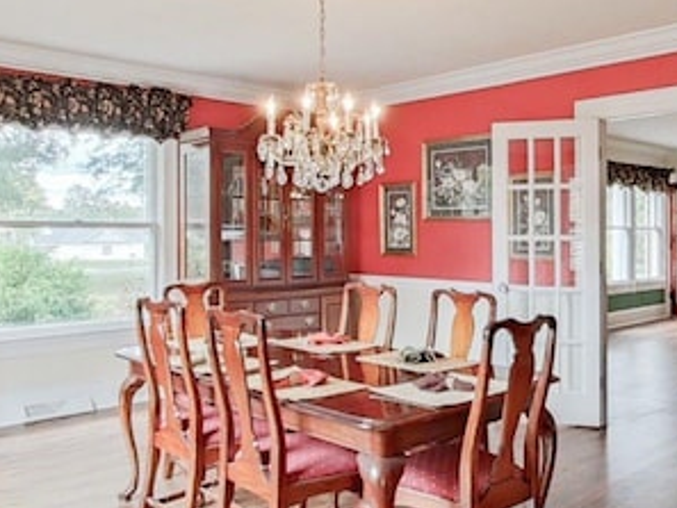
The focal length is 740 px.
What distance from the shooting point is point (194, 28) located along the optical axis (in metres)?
4.45

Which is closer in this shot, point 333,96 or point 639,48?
point 333,96

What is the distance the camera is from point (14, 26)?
4.40 metres

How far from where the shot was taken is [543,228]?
5060 mm

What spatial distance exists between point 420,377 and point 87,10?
276 cm

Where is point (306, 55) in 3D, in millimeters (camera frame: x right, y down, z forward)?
(-223, -1401, 5163)

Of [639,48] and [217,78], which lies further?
[217,78]

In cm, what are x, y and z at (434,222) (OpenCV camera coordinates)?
(79, -27, 607)

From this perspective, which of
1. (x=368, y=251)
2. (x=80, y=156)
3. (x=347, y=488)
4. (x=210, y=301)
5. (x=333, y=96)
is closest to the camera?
(x=347, y=488)

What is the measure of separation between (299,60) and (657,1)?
7.97 ft

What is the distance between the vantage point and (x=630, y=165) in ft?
32.7

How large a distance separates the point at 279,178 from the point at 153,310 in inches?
118

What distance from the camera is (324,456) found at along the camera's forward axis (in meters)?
2.79

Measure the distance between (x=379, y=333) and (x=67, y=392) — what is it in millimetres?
2445

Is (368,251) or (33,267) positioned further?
(368,251)

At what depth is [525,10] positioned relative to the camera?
409cm

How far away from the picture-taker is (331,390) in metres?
2.84

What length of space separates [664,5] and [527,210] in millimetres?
1611

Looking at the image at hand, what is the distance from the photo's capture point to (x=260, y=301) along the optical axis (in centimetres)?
578

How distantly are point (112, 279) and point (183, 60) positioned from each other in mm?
1711

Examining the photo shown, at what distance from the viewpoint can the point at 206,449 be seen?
10.1 ft

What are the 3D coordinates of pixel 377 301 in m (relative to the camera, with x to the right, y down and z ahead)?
(0.21, 0.26, 4.07)

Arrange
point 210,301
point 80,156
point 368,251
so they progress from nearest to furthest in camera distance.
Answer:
point 210,301 < point 80,156 < point 368,251
